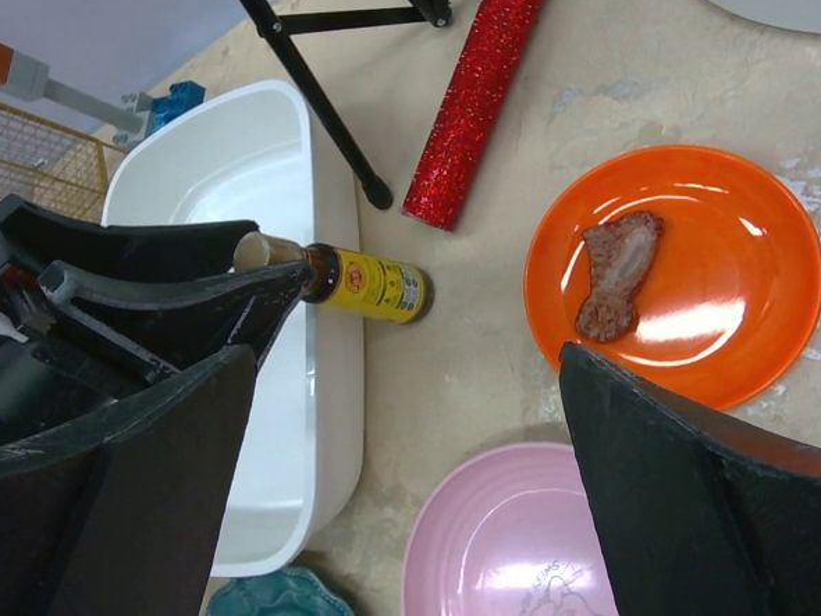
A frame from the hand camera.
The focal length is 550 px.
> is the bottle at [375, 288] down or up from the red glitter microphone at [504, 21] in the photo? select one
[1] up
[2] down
2
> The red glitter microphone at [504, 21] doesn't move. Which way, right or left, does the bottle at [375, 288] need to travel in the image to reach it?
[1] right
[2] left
1
